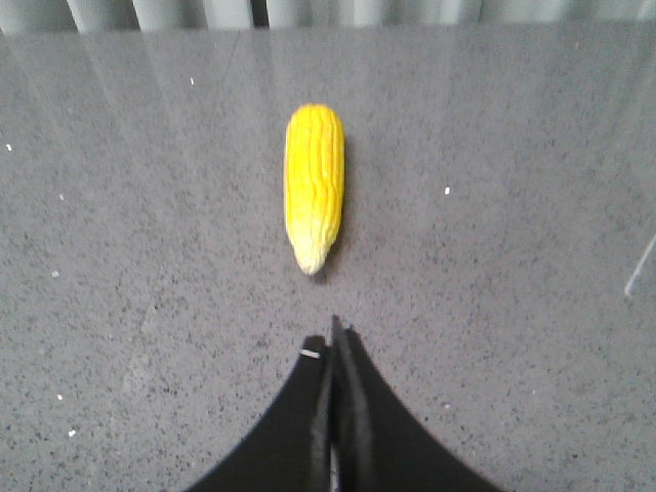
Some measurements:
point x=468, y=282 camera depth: 36 centimetres
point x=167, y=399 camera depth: 31 centimetres
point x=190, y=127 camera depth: 51 centimetres
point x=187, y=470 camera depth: 28 centimetres
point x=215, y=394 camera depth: 31 centimetres
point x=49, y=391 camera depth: 32 centimetres
